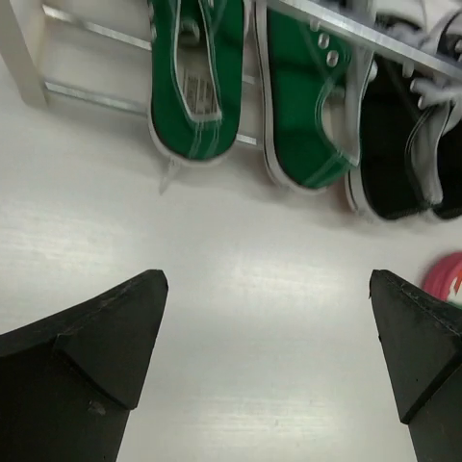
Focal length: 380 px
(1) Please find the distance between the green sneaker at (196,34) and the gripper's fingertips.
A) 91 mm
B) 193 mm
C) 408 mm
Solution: B
